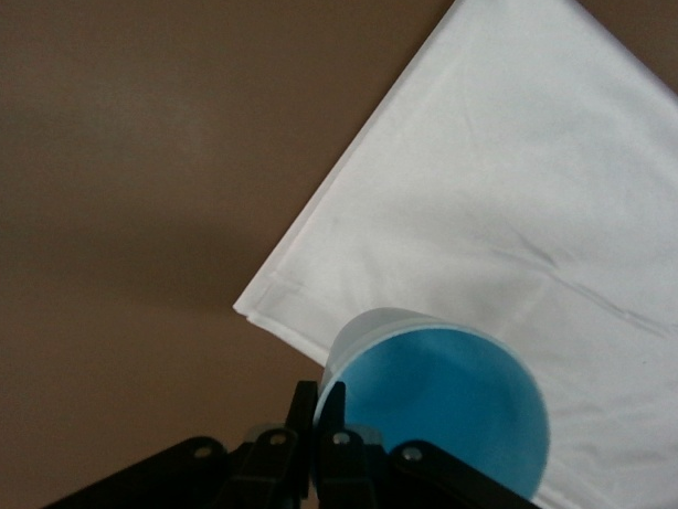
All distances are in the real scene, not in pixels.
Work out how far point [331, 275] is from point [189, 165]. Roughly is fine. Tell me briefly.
approx 6 inches

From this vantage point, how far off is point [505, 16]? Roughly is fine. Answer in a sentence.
That's 13 inches.

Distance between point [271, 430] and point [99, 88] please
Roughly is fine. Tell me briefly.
Around 12 inches, point to point.

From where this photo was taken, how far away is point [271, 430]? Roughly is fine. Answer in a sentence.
I'd estimate 5 inches.

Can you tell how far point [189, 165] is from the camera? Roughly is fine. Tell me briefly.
Looks like 13 inches.

